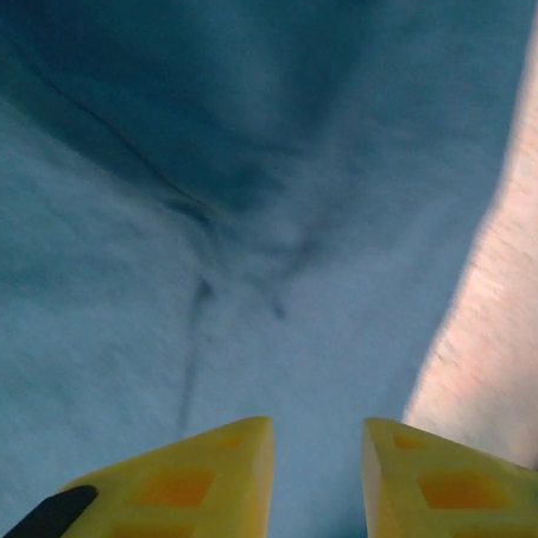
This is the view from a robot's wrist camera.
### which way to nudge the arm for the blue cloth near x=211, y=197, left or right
In the photo, the blue cloth near x=211, y=197 is found to the left of the gripper.

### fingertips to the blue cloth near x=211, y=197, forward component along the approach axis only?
Along the tool axis, the blue cloth near x=211, y=197 sits beyond the tool tip by 6.4 centimeters.

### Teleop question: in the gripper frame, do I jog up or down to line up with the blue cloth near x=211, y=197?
In the gripper's frame, the vertical direction toward the blue cloth near x=211, y=197 is up.

